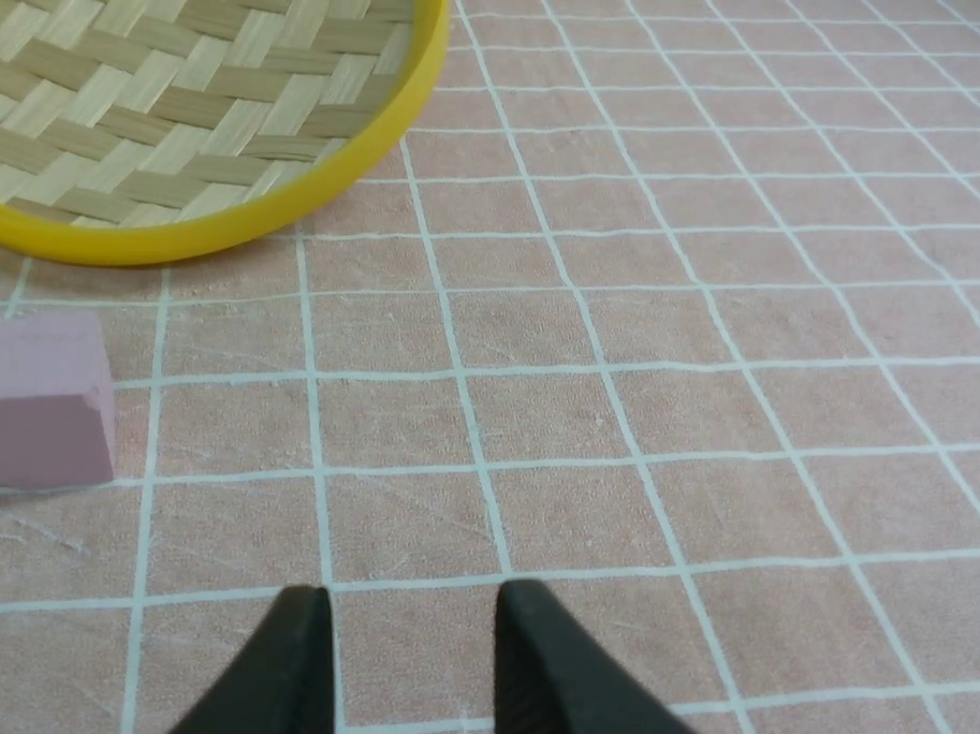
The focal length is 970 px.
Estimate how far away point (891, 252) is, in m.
0.367
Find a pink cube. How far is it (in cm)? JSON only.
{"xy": [34, 366], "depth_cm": 25.4}
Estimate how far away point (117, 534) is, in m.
0.259
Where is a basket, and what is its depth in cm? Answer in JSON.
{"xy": [125, 132], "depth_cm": 38.3}
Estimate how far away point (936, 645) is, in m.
0.245
